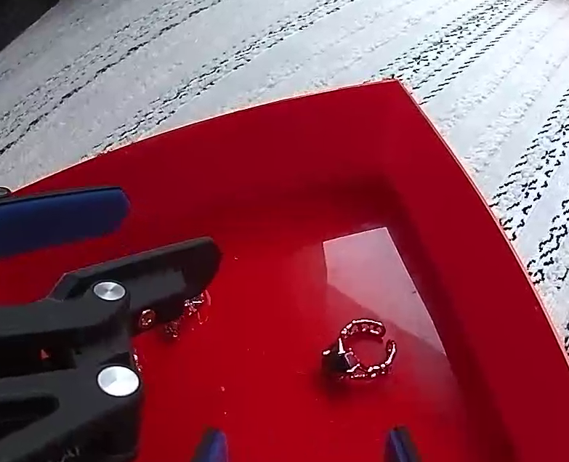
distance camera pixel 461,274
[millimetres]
Looks like 153 millimetres.
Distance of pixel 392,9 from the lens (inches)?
I'd estimate 12.8 inches.
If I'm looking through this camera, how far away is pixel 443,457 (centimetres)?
Maybe 13.2 centimetres.
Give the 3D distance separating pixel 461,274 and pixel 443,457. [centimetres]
roughly 6.6 centimetres
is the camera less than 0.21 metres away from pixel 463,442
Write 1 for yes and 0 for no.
1
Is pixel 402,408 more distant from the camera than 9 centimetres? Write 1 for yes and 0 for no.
1
